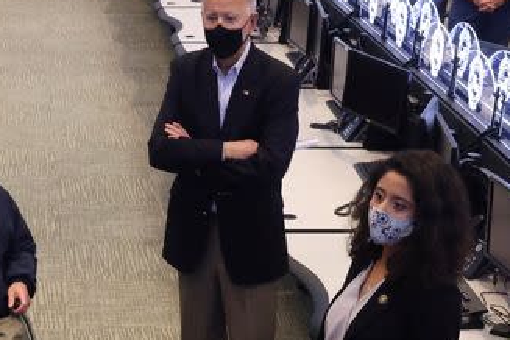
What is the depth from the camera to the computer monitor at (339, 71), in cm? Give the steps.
Opposite edges: (343, 41), (339, 104)
Real size parallel to the image plane ≈ 31.5 cm
Size in the image = sqrt((343 - 339)^2 + (104 - 41)^2) = 63 px
Focal length ≈ 1200 px
Depth = focal length * real size / size in the image = 1200 * 31.5 / 63 = 600.0 cm
